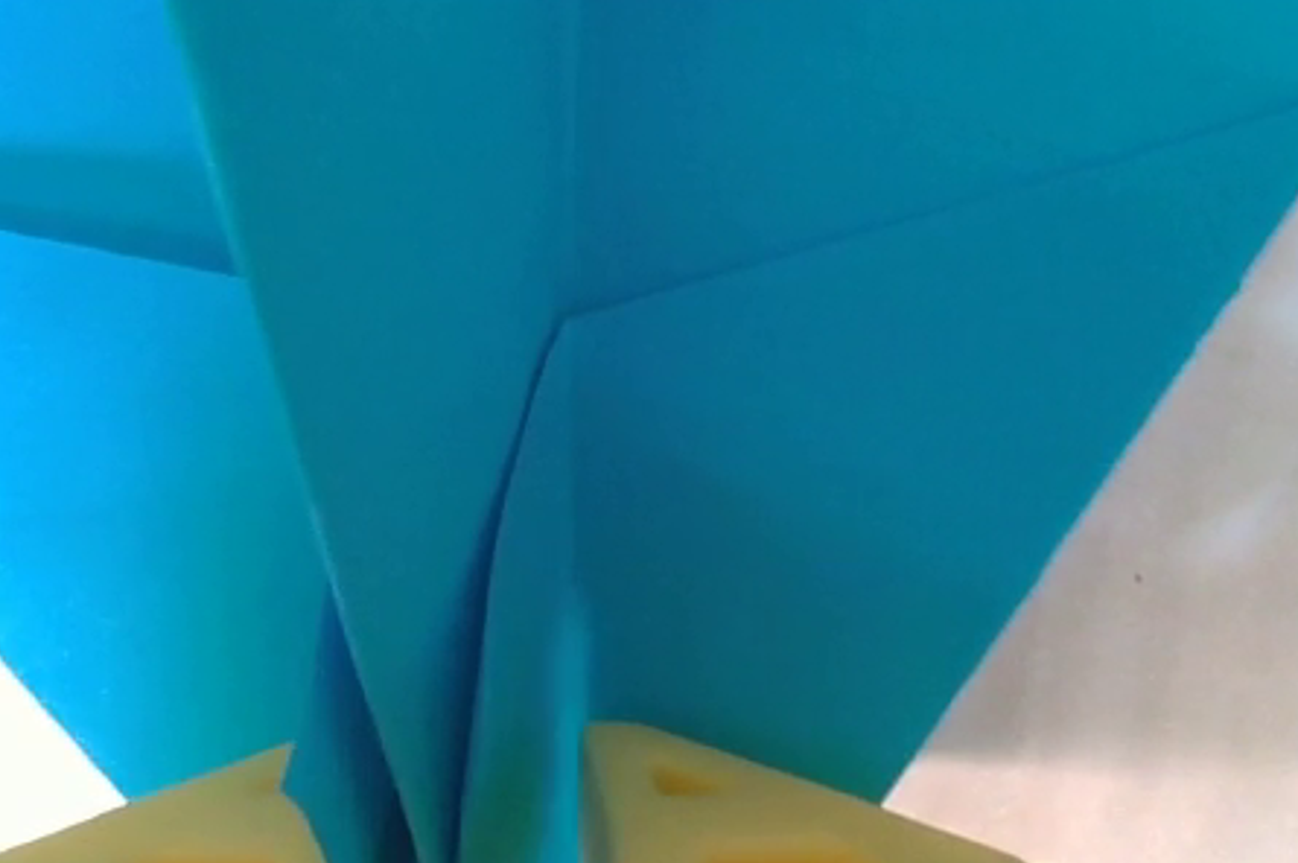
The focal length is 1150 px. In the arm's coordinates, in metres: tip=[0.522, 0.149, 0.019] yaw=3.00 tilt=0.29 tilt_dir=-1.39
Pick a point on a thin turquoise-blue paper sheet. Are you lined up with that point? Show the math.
Thin turquoise-blue paper sheet: pixel (552, 170)
Spot straight below the gripper: (492, 774)
Gap right in the image ≈ 0.004 m
Gap up in the image ≈ 0.049 m
Image right, in the arm's axes = (cos(yaw), sin(yaw)) = (cos(3.00), sin(3.00)) = (-0.990, 0.141)
Image up, in the arm's axes = (-sin(yaw), cos(yaw)) = (-0.141, -0.990)
Move = gap right · image right + gap up · image up = 0.004 · (-0.990, 0.141) + 0.049 · (-0.141, -0.990) = (-0.011, -0.048) m
New position = tip + move = (0.522, 0.149) + (-0.011, -0.048) = (0.511, 0.101) m
Distance to move = √((-0.011)² + (-0.048)²) = 0.049 m
Lined up (within 0.02 m)? 0.049 ≥ 0.02, so no
